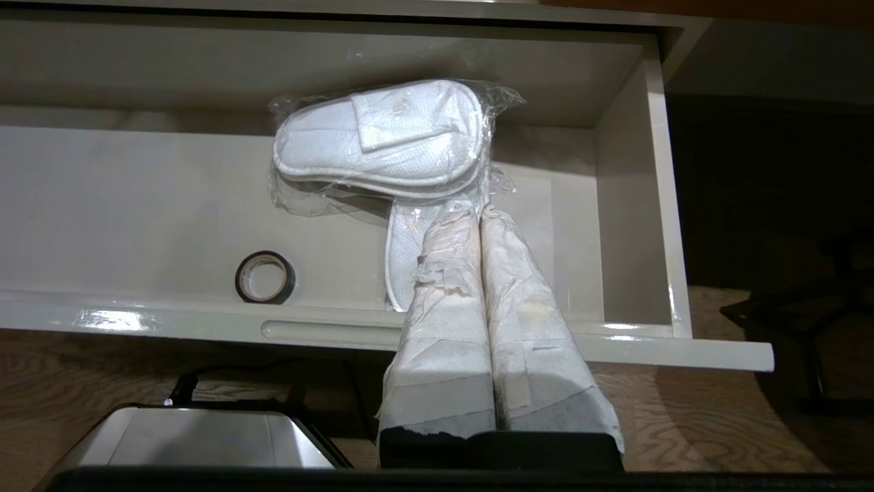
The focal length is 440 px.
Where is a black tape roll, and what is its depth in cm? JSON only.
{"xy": [259, 258], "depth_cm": 47.3}
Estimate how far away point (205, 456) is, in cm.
56.1
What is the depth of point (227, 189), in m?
0.500
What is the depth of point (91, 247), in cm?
48.6
